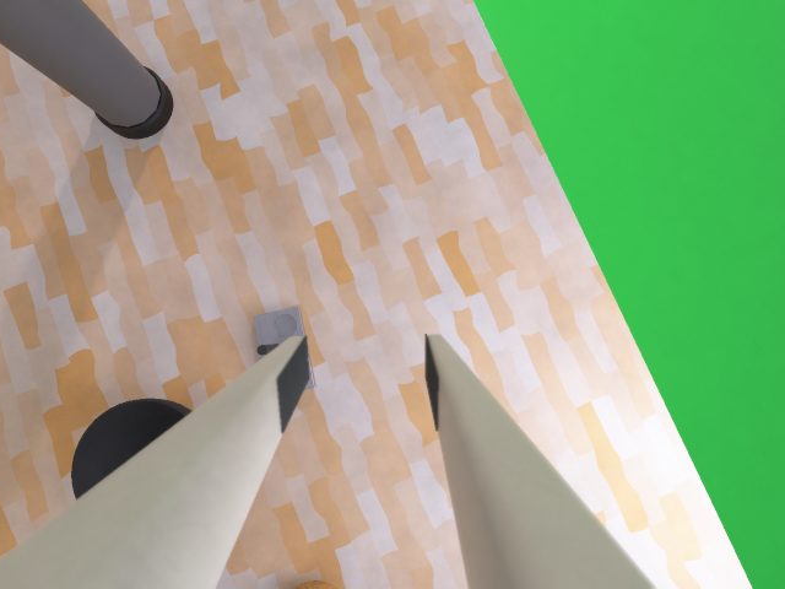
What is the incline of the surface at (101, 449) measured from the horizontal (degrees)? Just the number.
68

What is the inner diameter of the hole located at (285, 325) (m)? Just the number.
0.03

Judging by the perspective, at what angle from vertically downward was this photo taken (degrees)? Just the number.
6

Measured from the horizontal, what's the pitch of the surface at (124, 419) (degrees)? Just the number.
64

